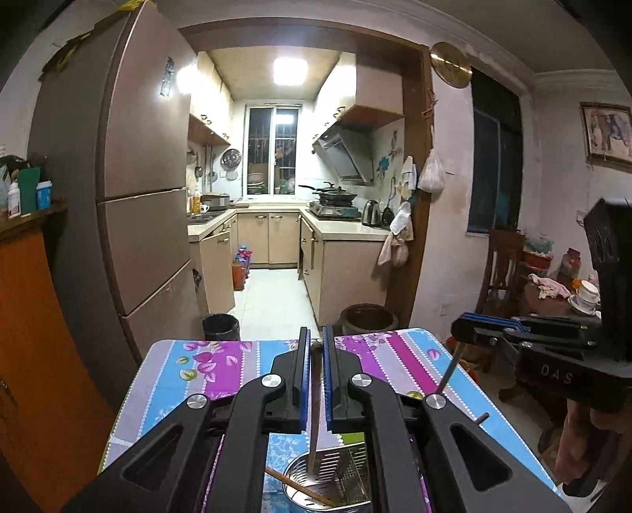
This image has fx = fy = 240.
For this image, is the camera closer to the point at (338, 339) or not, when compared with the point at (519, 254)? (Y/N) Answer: Y.
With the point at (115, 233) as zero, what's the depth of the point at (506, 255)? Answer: 0.97 m.
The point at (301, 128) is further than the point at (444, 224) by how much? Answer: 1.69 m.
